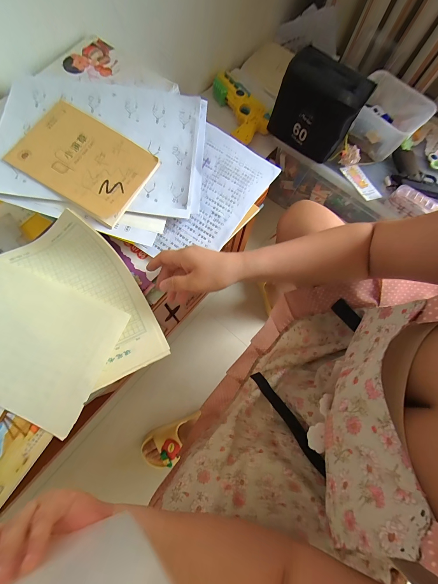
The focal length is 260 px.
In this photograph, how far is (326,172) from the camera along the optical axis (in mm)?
708

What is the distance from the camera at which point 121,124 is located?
0.395 m

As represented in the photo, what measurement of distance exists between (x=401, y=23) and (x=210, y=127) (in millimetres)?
986

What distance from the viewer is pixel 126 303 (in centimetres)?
39.7

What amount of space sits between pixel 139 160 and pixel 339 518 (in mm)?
505

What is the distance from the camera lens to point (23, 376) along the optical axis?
1.211 feet

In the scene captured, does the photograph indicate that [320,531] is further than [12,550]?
Yes

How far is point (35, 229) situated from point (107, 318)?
0.646 ft

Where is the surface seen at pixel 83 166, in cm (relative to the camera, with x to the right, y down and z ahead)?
(-19.9, -18.5, 37.7)

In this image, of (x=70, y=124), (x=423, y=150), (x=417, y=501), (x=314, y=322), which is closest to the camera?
(x=417, y=501)

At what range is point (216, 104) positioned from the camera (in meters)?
0.807

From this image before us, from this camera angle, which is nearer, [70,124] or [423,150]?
[70,124]

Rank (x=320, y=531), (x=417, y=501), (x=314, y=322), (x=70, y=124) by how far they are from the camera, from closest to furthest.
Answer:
(x=417, y=501), (x=320, y=531), (x=70, y=124), (x=314, y=322)

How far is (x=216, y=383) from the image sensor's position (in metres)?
0.834

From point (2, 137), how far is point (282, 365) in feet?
1.995

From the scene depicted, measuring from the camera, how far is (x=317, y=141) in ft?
2.207

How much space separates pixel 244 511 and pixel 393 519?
0.204 m

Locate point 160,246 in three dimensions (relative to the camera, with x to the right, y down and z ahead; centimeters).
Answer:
(-9.5, -7.4, 41.6)

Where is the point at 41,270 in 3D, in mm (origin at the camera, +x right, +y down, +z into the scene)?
(-282, -34, 407)

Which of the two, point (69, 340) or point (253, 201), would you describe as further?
point (253, 201)

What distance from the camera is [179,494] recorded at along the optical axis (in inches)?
13.39

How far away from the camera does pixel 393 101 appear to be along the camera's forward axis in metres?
0.699

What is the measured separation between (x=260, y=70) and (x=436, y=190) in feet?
2.351
